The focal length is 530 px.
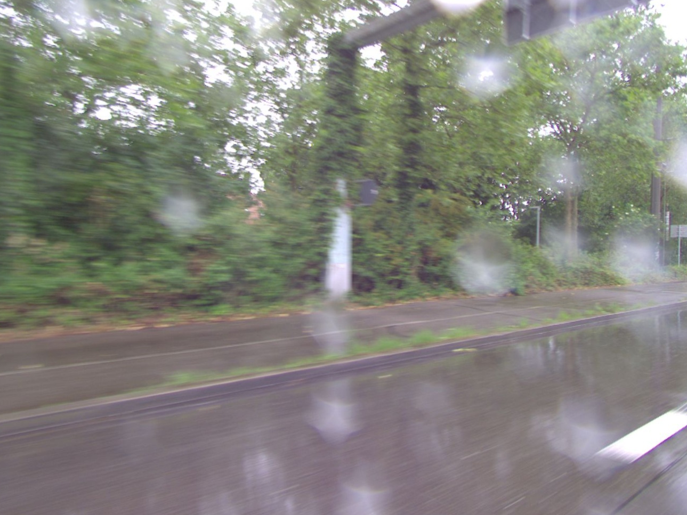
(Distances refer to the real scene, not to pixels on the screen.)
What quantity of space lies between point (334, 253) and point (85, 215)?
5.43m

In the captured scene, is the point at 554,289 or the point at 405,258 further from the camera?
the point at 554,289

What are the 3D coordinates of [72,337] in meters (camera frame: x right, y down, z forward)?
(-4.14, 1.18, 7.92)

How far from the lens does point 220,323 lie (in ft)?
31.8

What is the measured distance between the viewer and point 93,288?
28.4 feet

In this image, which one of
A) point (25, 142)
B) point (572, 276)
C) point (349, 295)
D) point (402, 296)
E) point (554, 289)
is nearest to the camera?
point (25, 142)

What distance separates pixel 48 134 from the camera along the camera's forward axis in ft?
32.2

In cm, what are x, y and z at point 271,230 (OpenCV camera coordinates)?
(-158, -56, 1143)

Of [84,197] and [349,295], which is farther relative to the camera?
[349,295]

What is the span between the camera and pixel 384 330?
9.30 m

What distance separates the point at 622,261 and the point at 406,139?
54.0 ft

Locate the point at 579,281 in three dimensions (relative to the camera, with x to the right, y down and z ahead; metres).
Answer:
(9.15, 0.90, 21.00)

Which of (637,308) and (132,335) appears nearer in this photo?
(132,335)

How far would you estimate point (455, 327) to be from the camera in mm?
9041

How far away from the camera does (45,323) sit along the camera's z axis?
8.02 m

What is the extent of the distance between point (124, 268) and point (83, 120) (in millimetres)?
3595

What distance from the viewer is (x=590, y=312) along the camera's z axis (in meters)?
12.7

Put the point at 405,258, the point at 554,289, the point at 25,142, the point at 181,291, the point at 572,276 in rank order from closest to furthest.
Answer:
the point at 25,142 → the point at 181,291 → the point at 405,258 → the point at 554,289 → the point at 572,276

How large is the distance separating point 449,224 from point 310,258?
24.0 ft

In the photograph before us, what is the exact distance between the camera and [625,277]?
79.7ft

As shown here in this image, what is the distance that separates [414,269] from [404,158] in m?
3.03

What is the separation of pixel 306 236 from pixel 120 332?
4877 mm

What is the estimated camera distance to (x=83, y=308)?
8.41m
